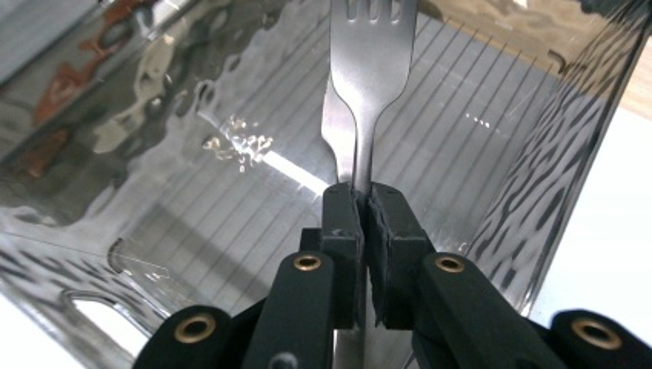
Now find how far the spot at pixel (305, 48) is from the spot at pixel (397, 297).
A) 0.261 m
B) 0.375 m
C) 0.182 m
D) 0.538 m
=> C)
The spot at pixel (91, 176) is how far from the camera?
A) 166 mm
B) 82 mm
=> A)
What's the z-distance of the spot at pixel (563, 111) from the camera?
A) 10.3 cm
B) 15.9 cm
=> B)
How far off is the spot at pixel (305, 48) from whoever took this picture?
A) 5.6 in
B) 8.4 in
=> B)
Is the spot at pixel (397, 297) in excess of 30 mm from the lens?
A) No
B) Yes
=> B)
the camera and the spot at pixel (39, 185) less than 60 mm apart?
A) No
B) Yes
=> A)
